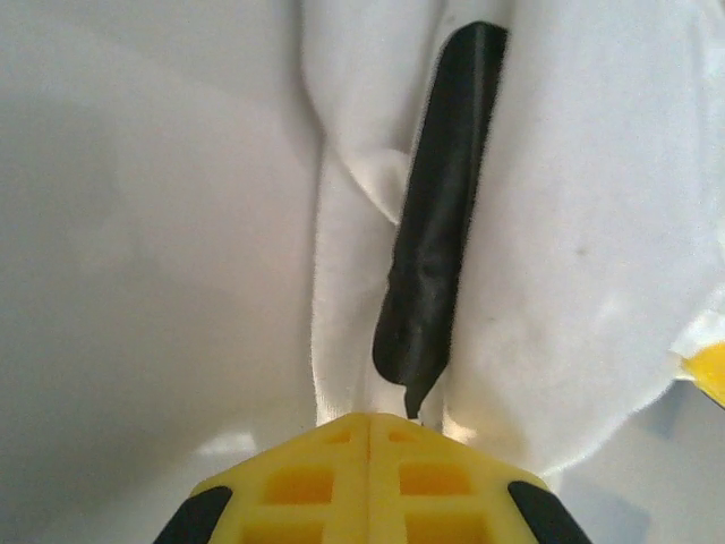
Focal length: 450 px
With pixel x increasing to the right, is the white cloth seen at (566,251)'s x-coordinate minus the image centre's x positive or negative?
Positive.
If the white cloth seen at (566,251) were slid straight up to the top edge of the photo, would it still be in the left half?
No.
